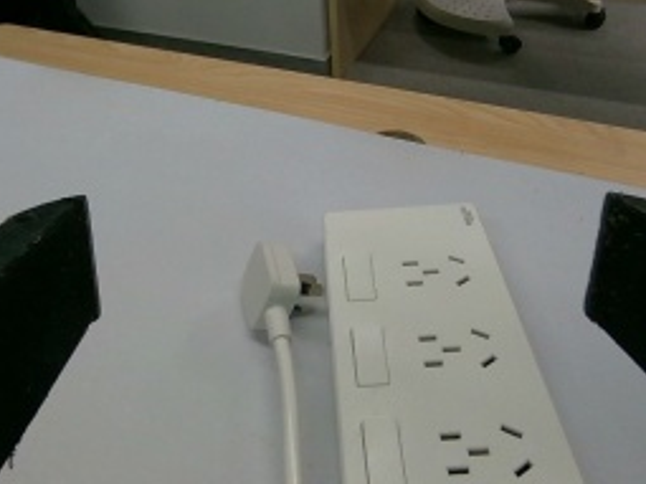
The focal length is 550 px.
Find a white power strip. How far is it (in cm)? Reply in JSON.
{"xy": [449, 419], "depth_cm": 21.5}
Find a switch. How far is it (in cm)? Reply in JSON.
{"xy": [366, 335], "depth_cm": 24.6}
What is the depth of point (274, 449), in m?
0.235
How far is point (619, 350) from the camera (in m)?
0.258
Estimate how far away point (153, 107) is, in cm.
46.2
